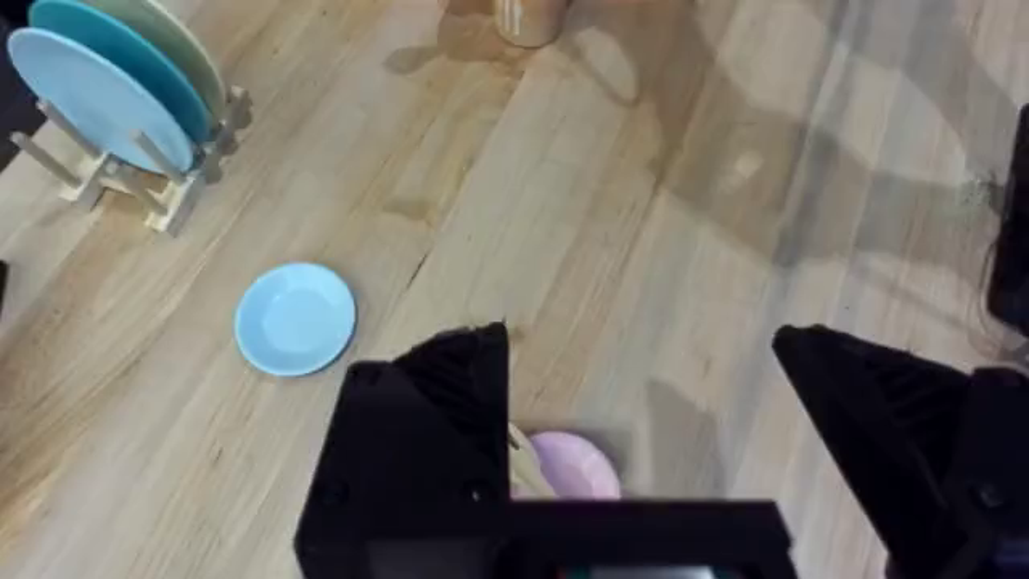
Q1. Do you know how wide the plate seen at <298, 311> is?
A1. 7.9 cm

